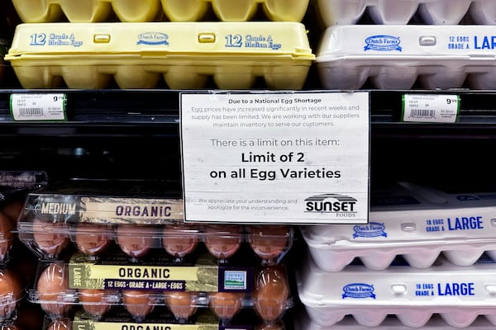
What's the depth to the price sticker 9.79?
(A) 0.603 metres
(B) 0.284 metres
A
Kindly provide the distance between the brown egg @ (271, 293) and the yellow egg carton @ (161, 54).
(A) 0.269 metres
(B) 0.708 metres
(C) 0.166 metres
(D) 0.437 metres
A
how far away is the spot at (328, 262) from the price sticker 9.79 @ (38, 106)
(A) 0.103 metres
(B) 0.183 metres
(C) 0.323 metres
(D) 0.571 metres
C
